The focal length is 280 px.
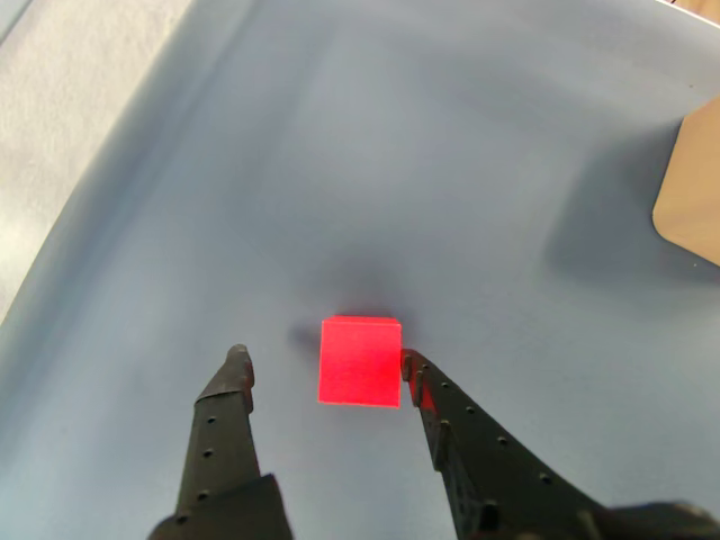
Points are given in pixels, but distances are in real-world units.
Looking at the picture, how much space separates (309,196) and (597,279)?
0.552ft

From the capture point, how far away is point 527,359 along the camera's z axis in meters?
0.154

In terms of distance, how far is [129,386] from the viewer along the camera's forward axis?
155mm

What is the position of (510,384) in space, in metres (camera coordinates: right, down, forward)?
(0.087, 0.063, 0.153)

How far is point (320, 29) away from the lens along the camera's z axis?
0.518 ft

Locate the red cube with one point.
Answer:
[360, 360]

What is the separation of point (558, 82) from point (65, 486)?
36.2 cm

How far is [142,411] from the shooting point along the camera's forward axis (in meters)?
0.155

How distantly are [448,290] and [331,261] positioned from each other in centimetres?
6.8

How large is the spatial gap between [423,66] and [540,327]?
0.161 meters

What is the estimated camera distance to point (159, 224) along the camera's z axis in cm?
15.8

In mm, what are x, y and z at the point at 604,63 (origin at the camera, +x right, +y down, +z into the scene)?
(145, -118, 155)

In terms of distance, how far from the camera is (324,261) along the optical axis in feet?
0.513

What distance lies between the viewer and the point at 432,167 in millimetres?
157

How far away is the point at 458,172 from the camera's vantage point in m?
0.156
